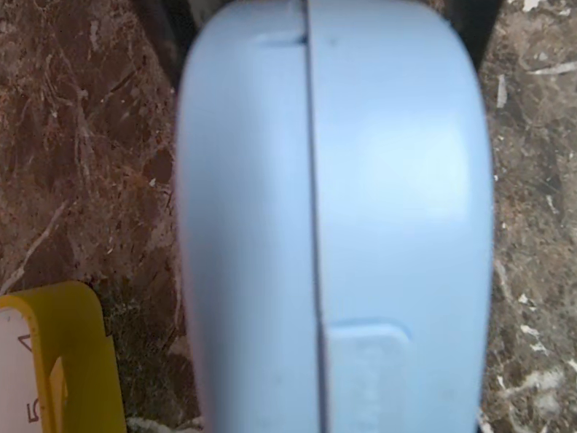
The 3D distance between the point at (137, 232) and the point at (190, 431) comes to 3.8 inches.
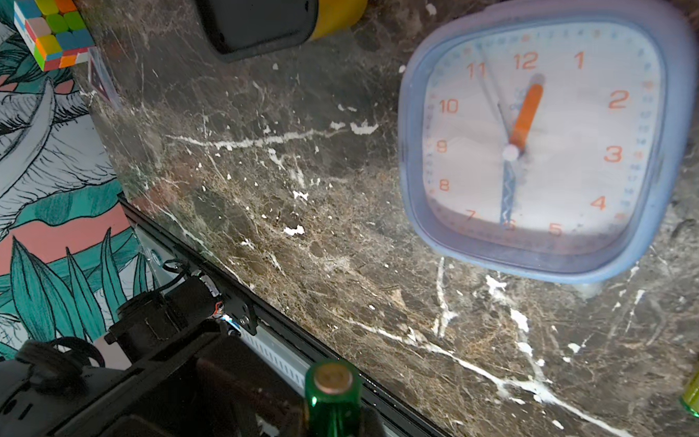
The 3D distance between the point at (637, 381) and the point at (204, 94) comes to 14.2 inches.
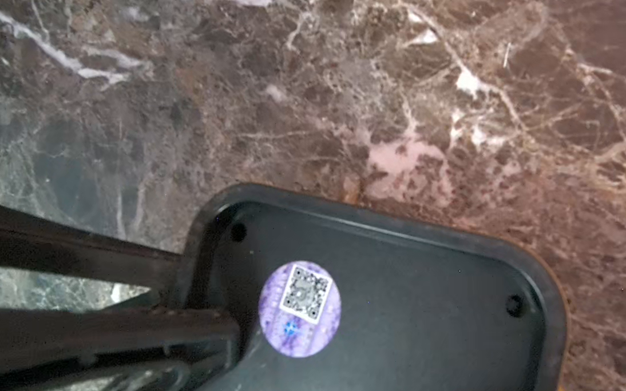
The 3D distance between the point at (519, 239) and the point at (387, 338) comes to 2.3 inches.
